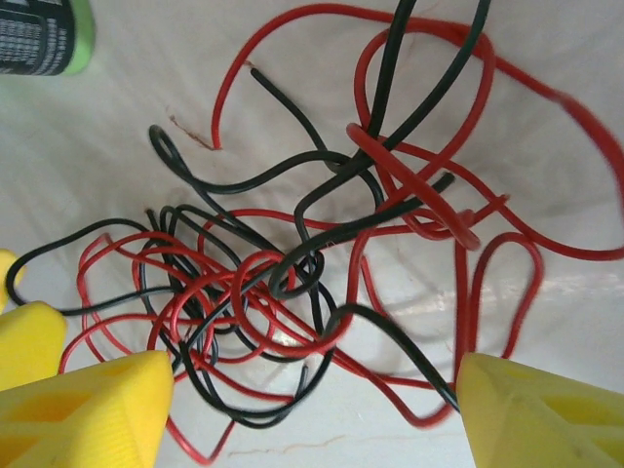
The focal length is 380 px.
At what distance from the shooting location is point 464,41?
12.4cm

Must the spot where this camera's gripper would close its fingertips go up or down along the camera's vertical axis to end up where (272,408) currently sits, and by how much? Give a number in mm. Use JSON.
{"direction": "down", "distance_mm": 68}

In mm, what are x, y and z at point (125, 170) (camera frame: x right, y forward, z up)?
(-102, 211, 35)

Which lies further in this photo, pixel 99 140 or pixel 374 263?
pixel 99 140

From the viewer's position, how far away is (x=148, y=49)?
0.180 metres

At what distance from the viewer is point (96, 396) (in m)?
0.069

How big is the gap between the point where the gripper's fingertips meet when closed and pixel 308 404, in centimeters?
13.1

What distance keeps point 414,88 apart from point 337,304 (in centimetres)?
10.0

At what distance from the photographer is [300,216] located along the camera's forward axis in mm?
162

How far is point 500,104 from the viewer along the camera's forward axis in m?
0.129

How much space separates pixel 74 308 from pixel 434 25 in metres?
0.288

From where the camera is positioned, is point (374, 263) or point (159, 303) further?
point (159, 303)

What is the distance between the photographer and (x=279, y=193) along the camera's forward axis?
0.577 ft

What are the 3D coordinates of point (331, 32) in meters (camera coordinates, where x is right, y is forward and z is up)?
(0.008, 0.144, 0.076)

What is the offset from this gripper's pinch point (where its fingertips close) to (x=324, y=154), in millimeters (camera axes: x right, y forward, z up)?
(4, 58, 65)

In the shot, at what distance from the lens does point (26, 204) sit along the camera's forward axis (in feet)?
0.851

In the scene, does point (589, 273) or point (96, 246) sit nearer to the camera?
point (589, 273)

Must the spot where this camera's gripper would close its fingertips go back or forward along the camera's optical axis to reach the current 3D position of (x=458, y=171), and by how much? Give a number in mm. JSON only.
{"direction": "forward", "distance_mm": 45}

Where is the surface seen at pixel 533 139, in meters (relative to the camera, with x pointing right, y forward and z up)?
(0.076, 0.129, 0.032)

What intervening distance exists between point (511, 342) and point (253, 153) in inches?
5.31

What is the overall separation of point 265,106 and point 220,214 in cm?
5.7

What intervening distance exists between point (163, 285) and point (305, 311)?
0.094 meters

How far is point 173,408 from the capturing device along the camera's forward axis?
266 millimetres

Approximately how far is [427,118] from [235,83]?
8.4 centimetres

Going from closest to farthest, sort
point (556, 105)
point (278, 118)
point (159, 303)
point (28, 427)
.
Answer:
point (28, 427), point (556, 105), point (278, 118), point (159, 303)

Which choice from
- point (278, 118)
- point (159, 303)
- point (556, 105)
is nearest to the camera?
point (556, 105)

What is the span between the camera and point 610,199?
12.5 cm
